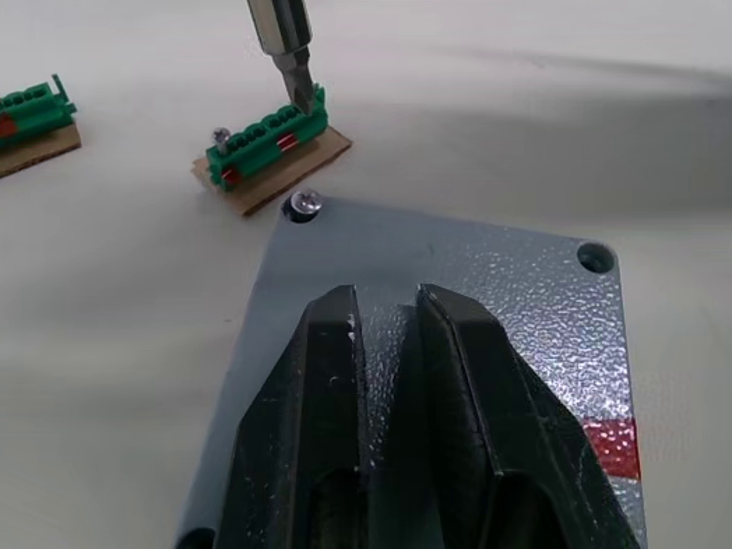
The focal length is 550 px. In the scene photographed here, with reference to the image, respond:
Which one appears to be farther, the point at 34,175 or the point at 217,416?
the point at 34,175

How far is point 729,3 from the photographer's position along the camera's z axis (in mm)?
274

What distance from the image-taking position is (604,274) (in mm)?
113

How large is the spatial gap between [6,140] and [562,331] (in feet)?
0.603

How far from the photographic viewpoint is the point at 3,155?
0.593 ft

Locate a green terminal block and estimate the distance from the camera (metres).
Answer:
(271, 154), 0.181 metres

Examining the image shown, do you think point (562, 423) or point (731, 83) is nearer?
point (562, 423)

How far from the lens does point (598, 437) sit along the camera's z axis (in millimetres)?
95

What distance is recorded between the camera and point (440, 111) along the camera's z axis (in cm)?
21.5

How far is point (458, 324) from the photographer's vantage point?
0.261 feet

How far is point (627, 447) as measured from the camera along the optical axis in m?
0.094

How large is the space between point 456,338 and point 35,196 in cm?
16.4

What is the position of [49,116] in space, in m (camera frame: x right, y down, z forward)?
(-0.110, -0.055, 0.182)

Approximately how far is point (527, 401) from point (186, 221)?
5.52 inches

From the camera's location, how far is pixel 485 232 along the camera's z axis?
0.378ft

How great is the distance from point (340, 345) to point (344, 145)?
0.136 m

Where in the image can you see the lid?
(524, 303)

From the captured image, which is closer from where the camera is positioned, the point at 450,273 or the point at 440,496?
the point at 440,496

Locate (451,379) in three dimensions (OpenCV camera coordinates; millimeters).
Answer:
(11, 14, 74)
